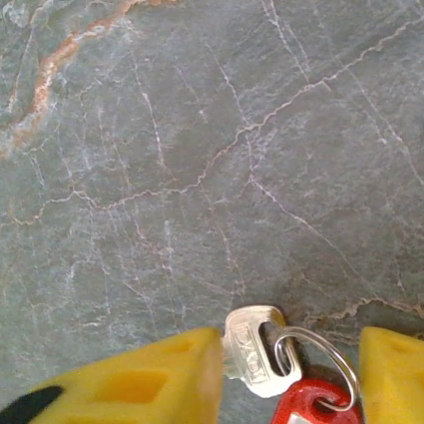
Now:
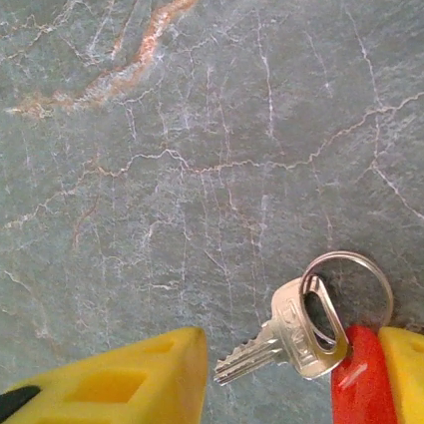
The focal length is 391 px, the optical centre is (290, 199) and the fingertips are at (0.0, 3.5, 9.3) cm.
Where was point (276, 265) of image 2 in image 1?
[188, 284]
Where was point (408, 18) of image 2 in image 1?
[256, 44]
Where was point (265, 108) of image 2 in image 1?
[153, 140]
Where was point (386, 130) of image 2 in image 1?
[256, 145]
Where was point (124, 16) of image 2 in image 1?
[14, 70]
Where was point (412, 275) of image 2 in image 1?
[300, 273]
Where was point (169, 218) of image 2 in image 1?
[86, 257]
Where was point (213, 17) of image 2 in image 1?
[95, 62]
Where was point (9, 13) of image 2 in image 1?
out of view
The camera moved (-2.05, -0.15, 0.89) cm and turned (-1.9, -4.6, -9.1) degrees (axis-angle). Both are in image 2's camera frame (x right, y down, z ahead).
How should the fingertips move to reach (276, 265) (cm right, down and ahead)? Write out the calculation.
Match in image 1: (188, 284)
Lens distortion: small
With the camera's turn undone = (188, 284) rotated by (1.9, 4.6, 9.1) degrees = (211, 255)
Parallax in x = 211 - 276 = -65 px
Pixels from centre = 211 - 290 = -79 px
Depth = (focal length * move right - pixels from centre * move ahead) / parallax = (391 * (-2.05) - (-79) * 0.89) / (-65) = (-801.55 - (-70.31)) / (-65) = -731.24 / (-65) = 11.2 cm
Right of the camera = (x - centre x) * depth / focal length = (276 - 290) * 11.2 / 391 = -0.4 cm
Down from the camera = (y - centre y) * depth / focal length = (265 - 199) * 11.2 / 391 = 1.9 cm
Offset = (right, down, depth) - fingertips = (-0.4, 1.9, 11.2) - (0.0, 3.5, 9.3) = (-0.4, -1.6, 1.9) cm
Between the fingers? no
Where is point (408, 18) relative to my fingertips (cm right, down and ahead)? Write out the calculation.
Match in image 1: (256, 44)
Lens distortion: small
With the camera's turn undone = (256, 44) rotated by (1.9, 4.6, 9.1) degrees = (313, 28)
Parallax in x = 313 - 408 = -95 px
Pixels from centre = 313 - 290 = 23 px
Depth = (focal length * move right - pixels from centre * move ahead) / parallax = (391 * (-2.05) - 23 * 0.89) / (-95) = (-801.55 - 20.47) / (-95) = -822.02 / (-95) = 8.7 cm
Right of the camera = (x - centre x) * depth / focal length = (408 - 290) * 8.7 / 391 = 2.6 cm
Down from the camera = (y - centre y) * depth / focal length = (18 - 199) * 8.7 / 391 = -4.0 cm
Offset = (right, down, depth) - fingertips = (2.6, -4.0, 8.7) - (0.0, 3.5, 9.3) = (2.6, -7.5, -0.6) cm
Between the fingers? no
